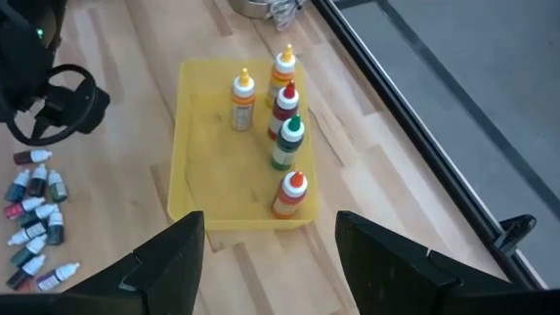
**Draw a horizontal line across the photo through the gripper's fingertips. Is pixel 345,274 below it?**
yes

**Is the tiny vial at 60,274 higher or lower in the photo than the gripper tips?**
lower

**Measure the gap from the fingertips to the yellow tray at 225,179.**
roughly 36 cm

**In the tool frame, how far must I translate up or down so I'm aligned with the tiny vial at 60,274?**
20 cm down

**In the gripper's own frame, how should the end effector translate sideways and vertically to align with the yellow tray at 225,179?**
4 cm left and 12 cm down

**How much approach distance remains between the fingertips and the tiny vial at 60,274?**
roughly 22 cm

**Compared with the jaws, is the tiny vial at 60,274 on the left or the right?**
left

